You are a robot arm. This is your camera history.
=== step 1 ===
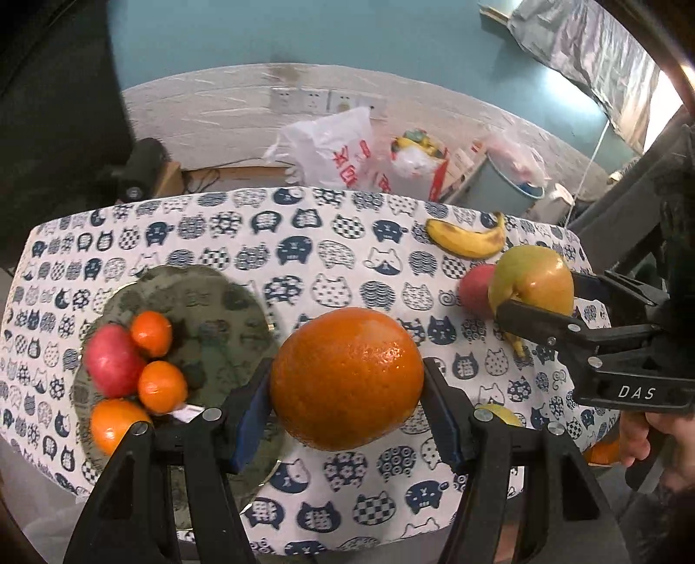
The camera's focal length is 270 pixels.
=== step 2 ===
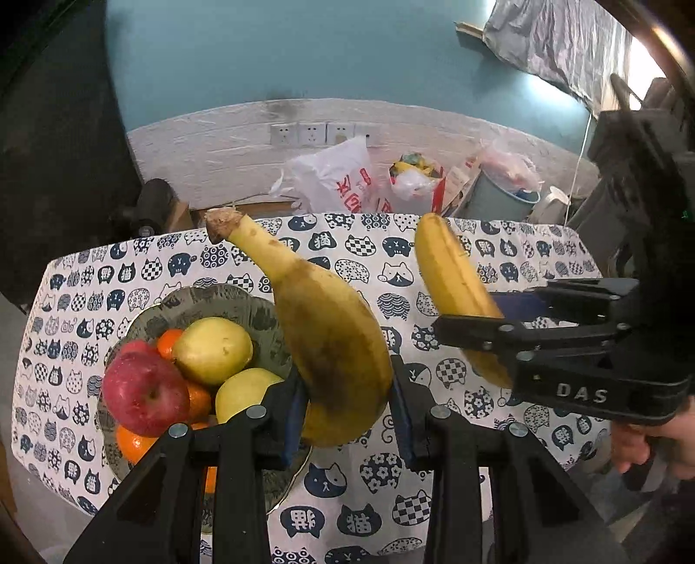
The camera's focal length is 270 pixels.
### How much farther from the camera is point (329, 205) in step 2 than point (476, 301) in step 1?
44 cm

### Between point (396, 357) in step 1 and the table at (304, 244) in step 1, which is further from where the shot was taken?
the table at (304, 244) in step 1

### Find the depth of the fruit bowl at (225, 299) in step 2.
roughly 26 cm

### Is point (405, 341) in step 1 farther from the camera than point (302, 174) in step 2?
no

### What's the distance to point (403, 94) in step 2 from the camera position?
roughly 62 cm

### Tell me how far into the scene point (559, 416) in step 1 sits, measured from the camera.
roughly 25 cm

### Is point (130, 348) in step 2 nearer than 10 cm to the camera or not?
no

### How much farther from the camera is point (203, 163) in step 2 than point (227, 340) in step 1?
47 cm

